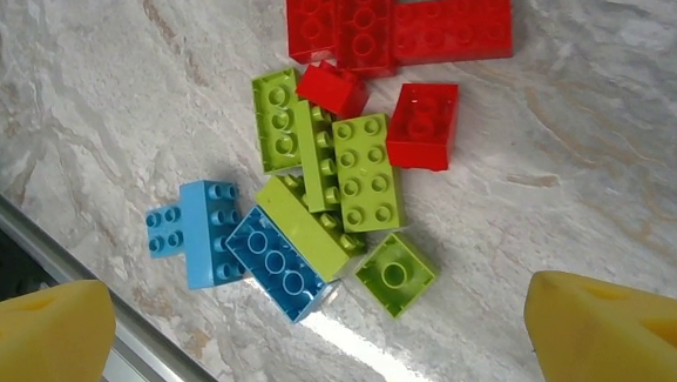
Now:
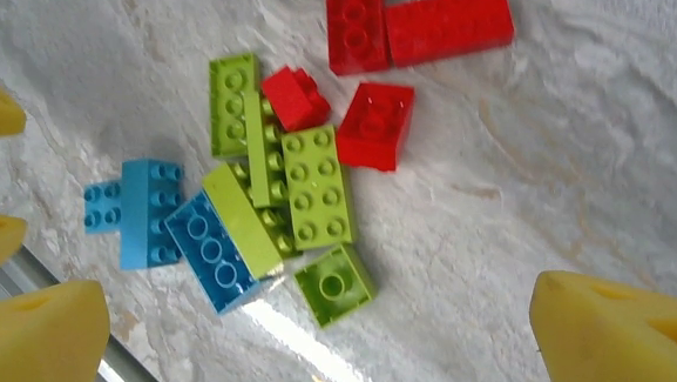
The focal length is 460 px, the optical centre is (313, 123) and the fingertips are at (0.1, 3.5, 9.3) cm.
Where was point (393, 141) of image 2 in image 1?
[443, 139]
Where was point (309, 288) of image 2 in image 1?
[372, 283]
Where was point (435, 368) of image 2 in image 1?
[511, 363]
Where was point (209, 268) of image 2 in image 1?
[276, 279]
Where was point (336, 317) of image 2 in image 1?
[405, 305]
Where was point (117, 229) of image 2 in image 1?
[181, 251]
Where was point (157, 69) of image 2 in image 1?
[201, 93]
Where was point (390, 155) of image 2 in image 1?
[441, 153]
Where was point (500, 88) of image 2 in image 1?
[545, 75]
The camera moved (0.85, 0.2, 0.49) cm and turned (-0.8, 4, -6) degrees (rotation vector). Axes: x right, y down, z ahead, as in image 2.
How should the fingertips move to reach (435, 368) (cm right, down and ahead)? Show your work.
Match in image 1: (511, 363)
Lens distortion: small, but the point shifts too little to triangulate reliably
Depth ≈ 23.1 cm
Right of the camera = (x − centre x) × depth / focal length = (435 − 313) × 23.1 / 460 = 6.1 cm
Down from the camera = (y − centre y) × depth / focal length = (368 − 123) × 23.1 / 460 = 12.3 cm
From the fingertips = (right, down, depth) − fingertips = (6.1, 12.3, 23.1) − (0.1, 3.5, 9.3) = (6.0, 8.8, 13.8) cm
Is that point where the fingertips would close? no
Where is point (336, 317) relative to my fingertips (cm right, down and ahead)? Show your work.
Match in image 1: (405, 305)
Lens distortion: too large to triangulate
Depth ≈ 22.8 cm
Right of the camera = (x − centre x) × depth / focal length = (336 − 313) × 22.8 / 460 = 1.1 cm
Down from the camera = (y − centre y) × depth / focal length = (317 − 123) × 22.8 / 460 = 9.6 cm
From the fingertips = (right, down, depth) − fingertips = (1.1, 9.6, 22.8) − (0.1, 3.5, 9.3) = (1.0, 6.1, 13.5) cm
Is that point where the fingertips would close? no
